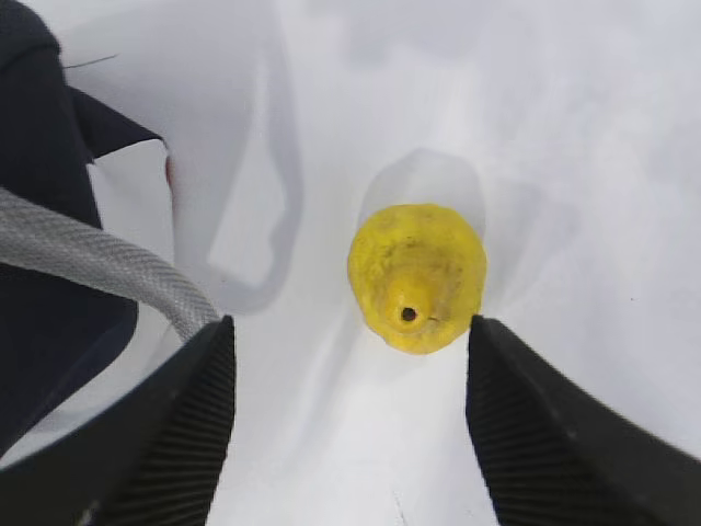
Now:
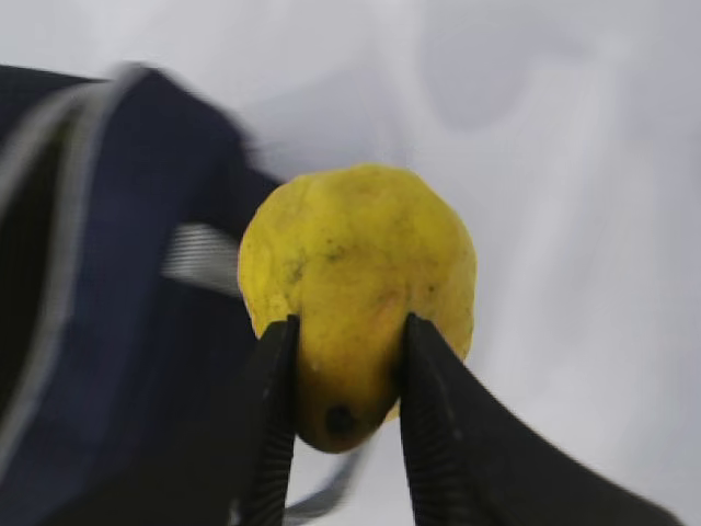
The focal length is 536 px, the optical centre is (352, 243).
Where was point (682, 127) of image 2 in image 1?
[558, 82]
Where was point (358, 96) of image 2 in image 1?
[210, 23]
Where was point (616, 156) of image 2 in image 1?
[493, 110]
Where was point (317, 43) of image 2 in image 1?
out of view
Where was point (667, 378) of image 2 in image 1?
[536, 342]
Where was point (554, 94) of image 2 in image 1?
[432, 38]
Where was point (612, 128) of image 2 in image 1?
[490, 80]
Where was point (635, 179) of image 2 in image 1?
[511, 135]
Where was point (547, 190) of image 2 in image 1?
[423, 144]
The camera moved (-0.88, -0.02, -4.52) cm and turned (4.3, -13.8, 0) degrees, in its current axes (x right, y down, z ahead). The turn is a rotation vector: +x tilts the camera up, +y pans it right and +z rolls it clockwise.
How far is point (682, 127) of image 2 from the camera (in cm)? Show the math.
In image 1: (558, 82)
Lens distortion: small
Without the rotation = (558, 82) rotated by (-4.3, 13.8, 0) degrees = (718, 107)
Parallax in x = 718 - 682 = 36 px
Pixels from centre = 718 - 352 = 366 px
Depth = (focal length · move right - pixels from centre · move ahead) / parallax = (536 · (-0.88) - 366 · (-4.52)) / 36 = (-471.68 - (-1654.32)) / 36 = 1182.64 / 36 = 32.9 cm
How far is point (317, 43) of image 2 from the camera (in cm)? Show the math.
In image 1: out of view, so can't triangulate
Depth by eye ≈ 40.1 cm
